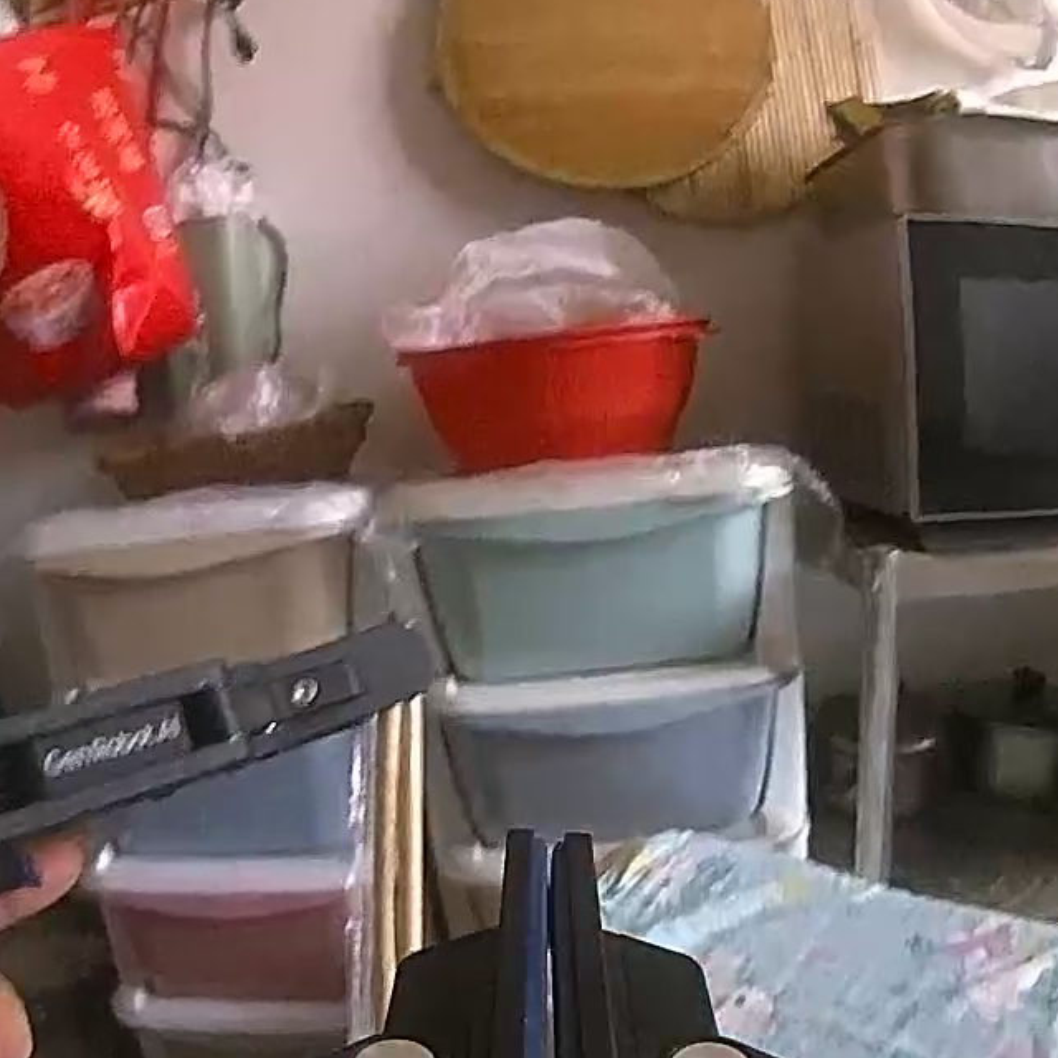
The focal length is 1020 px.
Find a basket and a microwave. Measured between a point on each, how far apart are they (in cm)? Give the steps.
Basket: at (604, 389), depth ≈ 81.2 cm
Microwave: at (981, 366), depth ≈ 76.4 cm
Gap across the image ≈ 31.1 cm
Depth gap = 81.2 - 76.4 = 4.8 cm
Total distance = √(gap across the image² + depth gap²) = √(31.1² + 4.8²) = 31.5 cm
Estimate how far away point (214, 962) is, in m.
0.912
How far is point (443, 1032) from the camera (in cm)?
9.1
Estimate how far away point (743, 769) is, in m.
0.877
